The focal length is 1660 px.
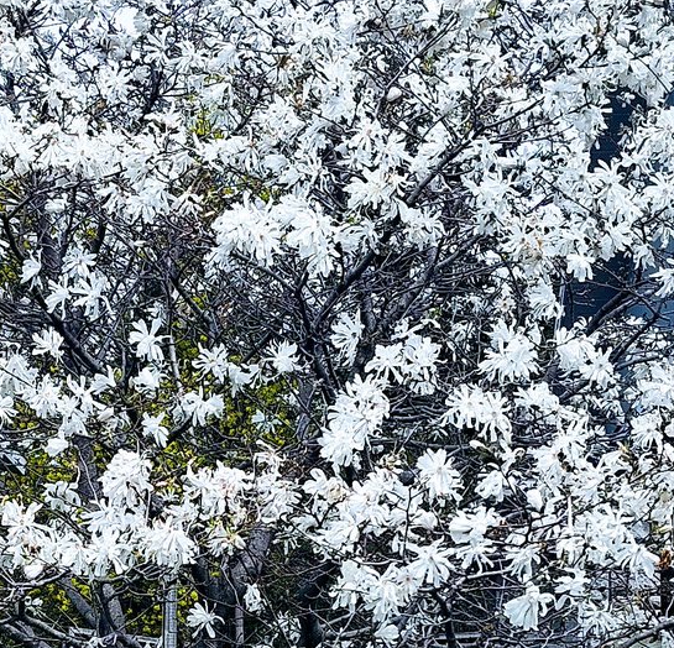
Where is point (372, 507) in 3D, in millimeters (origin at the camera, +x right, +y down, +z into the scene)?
(98, 503, 4528)

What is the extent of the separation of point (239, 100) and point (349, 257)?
0.84 m

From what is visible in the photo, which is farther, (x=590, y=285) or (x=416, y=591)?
(x=590, y=285)

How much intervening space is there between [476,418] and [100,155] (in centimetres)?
146

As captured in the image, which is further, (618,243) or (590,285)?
(590,285)

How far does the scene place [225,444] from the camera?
574cm

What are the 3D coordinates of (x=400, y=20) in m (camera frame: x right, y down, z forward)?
(0.25, -1.20, 6.57)

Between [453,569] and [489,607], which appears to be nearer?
[453,569]

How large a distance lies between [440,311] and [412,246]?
1.45ft

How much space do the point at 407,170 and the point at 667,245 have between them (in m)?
1.95

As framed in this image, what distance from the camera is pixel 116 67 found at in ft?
21.2

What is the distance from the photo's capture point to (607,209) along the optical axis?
586 centimetres

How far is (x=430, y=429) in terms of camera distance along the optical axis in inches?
224

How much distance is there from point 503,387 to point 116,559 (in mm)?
1629

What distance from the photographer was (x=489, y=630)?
538cm

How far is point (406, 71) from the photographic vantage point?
5869 millimetres

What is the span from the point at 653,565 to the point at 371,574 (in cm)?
80

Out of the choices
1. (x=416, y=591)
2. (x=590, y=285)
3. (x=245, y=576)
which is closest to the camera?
(x=416, y=591)

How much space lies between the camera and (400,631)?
4.96 metres

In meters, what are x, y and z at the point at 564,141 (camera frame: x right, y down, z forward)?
(0.83, -0.66, 6.07)

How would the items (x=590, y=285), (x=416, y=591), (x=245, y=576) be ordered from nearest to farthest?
(x=416, y=591) < (x=245, y=576) < (x=590, y=285)

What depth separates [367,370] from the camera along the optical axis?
16.8ft

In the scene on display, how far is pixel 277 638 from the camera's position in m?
6.10
